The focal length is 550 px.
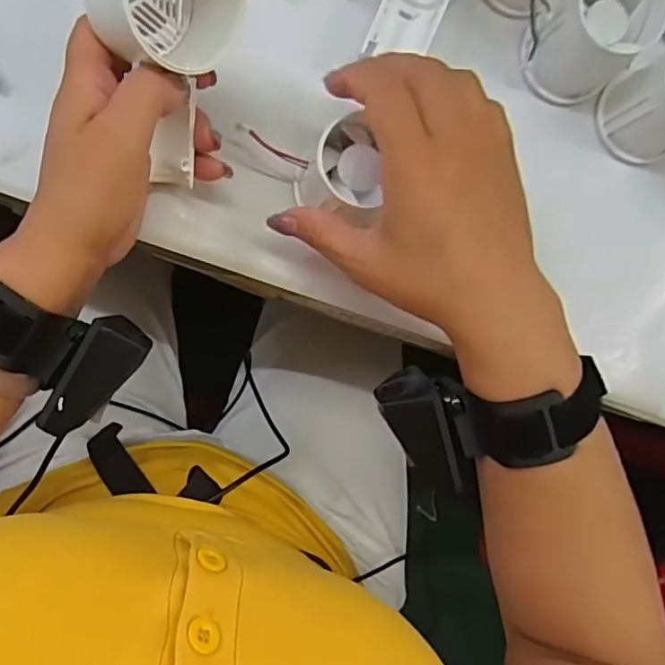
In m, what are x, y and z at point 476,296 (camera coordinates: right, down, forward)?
(0.060, -0.015, 0.260)

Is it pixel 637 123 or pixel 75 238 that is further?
pixel 637 123

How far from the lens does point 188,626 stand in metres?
0.18

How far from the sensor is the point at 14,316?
24.3 cm

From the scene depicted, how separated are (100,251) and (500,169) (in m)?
0.19

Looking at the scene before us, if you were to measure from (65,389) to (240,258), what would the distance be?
12.5cm

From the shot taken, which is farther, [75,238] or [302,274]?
[302,274]

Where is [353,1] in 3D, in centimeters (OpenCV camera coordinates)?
(0.8, -19.9, 35.5)

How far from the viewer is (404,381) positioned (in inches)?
11.56

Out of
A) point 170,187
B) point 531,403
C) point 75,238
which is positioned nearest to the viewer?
point 75,238

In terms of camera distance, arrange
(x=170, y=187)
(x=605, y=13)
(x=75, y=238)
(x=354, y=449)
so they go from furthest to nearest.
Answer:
(x=354, y=449), (x=605, y=13), (x=170, y=187), (x=75, y=238)

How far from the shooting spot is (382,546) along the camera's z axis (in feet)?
1.53

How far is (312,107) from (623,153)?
195mm

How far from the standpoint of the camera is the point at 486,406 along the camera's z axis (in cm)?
27.9

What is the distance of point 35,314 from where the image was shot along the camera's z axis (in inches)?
9.70

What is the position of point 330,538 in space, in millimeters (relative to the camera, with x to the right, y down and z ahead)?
(-4, 152, 401)

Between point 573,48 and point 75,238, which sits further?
point 573,48

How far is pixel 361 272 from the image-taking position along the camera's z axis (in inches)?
10.97

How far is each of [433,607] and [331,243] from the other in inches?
13.25

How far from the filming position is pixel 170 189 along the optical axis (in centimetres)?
31.6

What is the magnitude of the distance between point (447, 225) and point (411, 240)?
0.053 feet

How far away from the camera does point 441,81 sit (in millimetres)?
279

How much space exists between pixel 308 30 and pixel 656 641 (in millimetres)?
382
